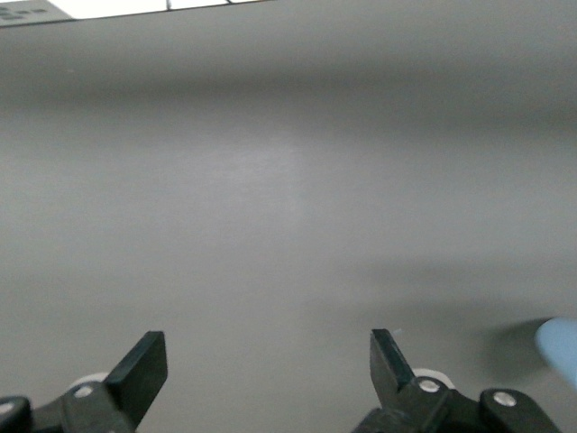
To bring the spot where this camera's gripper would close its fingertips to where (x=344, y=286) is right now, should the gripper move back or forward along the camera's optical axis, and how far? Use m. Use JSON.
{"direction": "forward", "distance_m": 0.335}

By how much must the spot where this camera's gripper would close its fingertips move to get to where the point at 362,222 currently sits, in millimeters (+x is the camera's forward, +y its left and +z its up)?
(327, -111, 59)

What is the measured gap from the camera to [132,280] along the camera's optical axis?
545 mm

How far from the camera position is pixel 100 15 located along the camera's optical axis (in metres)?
0.526

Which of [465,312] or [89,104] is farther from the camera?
[89,104]

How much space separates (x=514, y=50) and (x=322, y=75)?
251mm

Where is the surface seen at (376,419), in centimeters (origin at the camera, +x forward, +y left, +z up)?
(8.5, -2.1, -4.9)

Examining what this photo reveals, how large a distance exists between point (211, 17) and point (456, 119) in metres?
0.375

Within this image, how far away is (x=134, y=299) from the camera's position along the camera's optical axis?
1.792 feet

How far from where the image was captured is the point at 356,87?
0.482m

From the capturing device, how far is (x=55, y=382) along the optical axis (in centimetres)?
57.5

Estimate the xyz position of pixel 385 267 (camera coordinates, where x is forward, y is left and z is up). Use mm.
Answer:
(491, -132, -66)

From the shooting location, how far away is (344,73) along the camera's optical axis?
0.483 m

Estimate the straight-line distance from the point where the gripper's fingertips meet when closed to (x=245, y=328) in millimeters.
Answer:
378

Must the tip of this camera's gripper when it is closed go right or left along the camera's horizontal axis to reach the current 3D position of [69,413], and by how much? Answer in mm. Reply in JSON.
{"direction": "left", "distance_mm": 52}

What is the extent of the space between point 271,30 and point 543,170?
1.362 ft

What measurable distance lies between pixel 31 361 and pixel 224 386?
1.103 feet

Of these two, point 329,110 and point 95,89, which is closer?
point 329,110

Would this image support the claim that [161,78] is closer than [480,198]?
No

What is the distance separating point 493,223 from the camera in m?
0.468

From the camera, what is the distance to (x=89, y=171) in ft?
1.786

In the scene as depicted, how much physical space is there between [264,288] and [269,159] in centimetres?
18.9

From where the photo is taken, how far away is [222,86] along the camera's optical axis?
0.508 m

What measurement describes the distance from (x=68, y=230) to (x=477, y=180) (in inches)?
24.27

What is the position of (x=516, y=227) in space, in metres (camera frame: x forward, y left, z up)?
(0.464, -0.301, -0.010)
